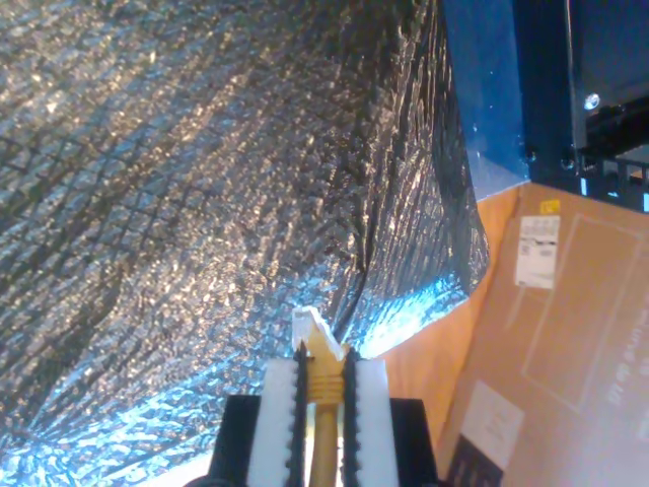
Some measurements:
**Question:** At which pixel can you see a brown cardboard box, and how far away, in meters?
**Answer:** (568, 324), 1.73 m

